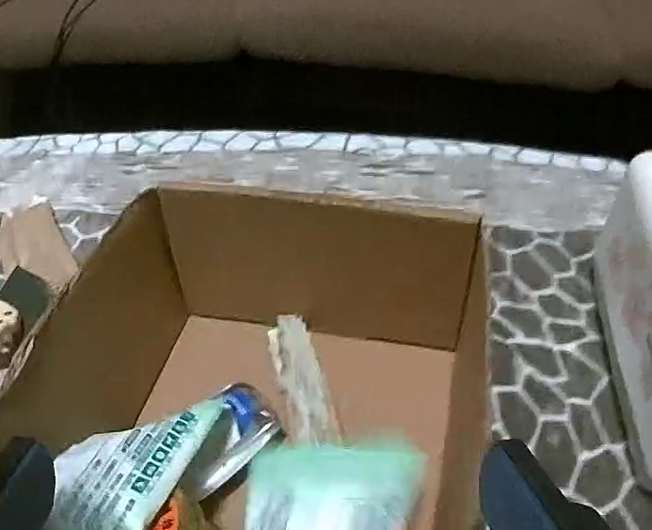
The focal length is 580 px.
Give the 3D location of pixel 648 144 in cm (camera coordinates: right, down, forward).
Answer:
(55.7, -20.8, 87.5)

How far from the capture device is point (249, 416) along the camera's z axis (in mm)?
250

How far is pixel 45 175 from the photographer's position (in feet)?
1.50

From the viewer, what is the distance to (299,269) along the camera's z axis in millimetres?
289

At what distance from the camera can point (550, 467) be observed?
254 mm

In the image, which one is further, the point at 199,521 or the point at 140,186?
the point at 140,186

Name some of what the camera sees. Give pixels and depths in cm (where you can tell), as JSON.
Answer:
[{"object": "green-and-white packet", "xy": [128, 492], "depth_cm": 18.4}, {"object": "open cardboard box", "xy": [457, 361]}, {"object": "pale stick", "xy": [302, 370], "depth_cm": 27.5}, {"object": "brown sofa", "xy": [410, 12], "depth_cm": 83.1}]

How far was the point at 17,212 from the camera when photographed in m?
0.40

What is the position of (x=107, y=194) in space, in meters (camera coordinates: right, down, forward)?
(-0.169, -0.056, 0.430)

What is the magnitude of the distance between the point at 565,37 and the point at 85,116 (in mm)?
857

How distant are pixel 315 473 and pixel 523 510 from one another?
0.12m

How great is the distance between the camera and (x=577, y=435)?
26.6 cm

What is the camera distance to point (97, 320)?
9.67 inches

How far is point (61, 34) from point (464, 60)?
682 mm

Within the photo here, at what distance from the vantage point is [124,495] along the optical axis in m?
0.18

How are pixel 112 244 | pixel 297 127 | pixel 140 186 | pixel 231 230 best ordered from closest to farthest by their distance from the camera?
pixel 112 244, pixel 231 230, pixel 140 186, pixel 297 127

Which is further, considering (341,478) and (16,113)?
(16,113)

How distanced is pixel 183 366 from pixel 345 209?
4.89 inches
